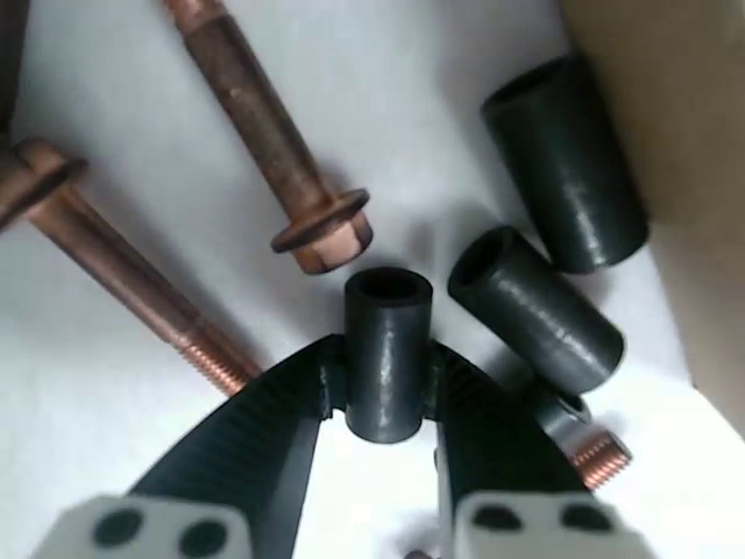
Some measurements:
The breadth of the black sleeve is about 1.7 cm.
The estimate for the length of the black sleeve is 3.8 cm.
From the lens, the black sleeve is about 10.1 cm away.
